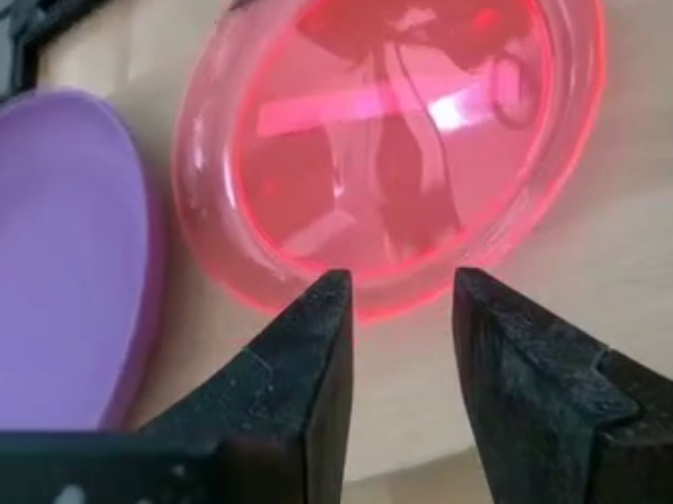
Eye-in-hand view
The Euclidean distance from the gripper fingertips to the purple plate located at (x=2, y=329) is 9.6 inches.
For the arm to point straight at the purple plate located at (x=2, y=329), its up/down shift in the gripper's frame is 3.9 inches down.
